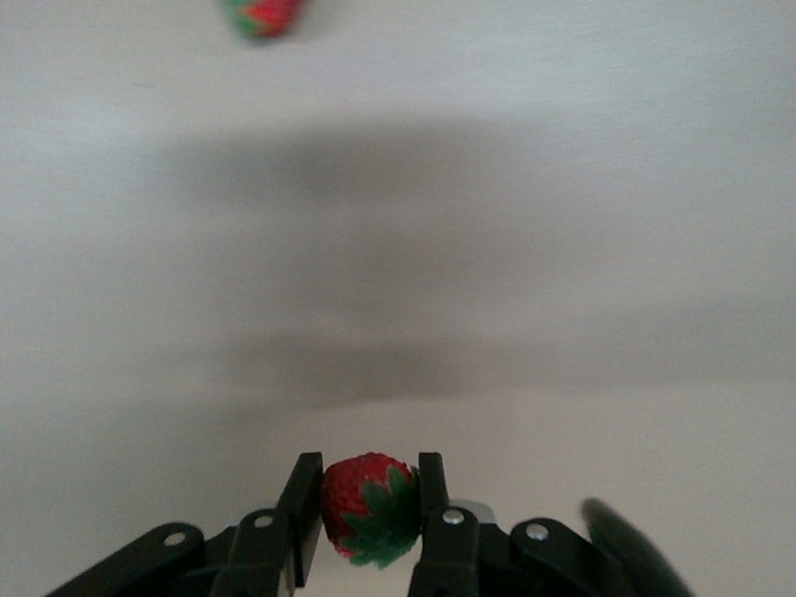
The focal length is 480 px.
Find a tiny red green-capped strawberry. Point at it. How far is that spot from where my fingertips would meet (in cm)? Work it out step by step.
Where the fingertips would meet: pixel (369, 475), depth ~ 16.4 cm
Tiny red green-capped strawberry: pixel (368, 508), depth ~ 13.6 cm
Forward = object depth - fingertip depth = 13.6 - 16.4 = -2.8 cm
Right of the fingertips ~ 0.2 cm
Down from the fingertips ~ -0.1 cm
Distance = sqrt(forward**2 + right**2 + down**2) = sqrt((-2.8)**2 + 0.2**2 + (-0.1)**2) = 2.8 cm
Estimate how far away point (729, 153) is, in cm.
18.9
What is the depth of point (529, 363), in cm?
23.0
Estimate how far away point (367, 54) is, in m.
0.190
